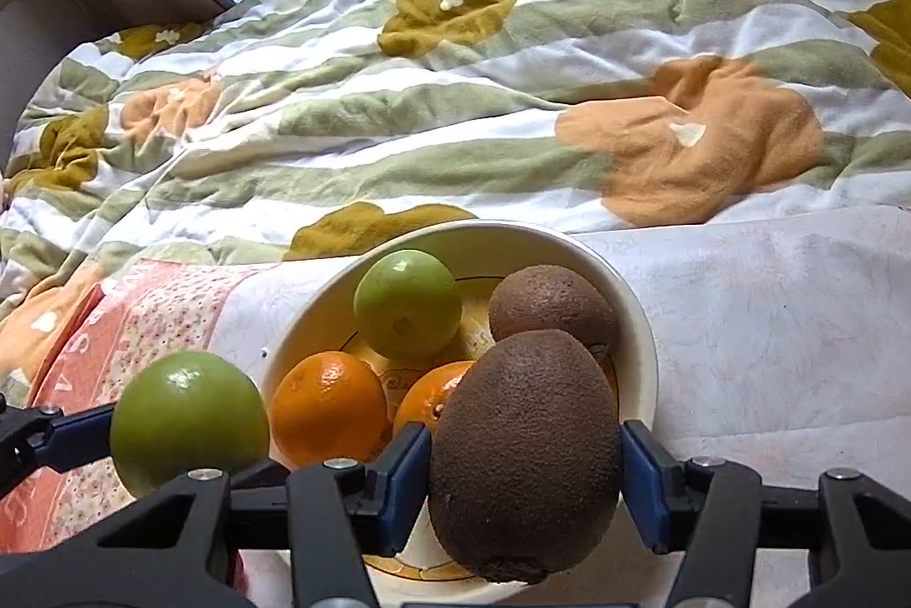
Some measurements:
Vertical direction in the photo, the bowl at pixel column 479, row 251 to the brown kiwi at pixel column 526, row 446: down.
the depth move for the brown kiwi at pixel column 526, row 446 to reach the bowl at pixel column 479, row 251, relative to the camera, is farther
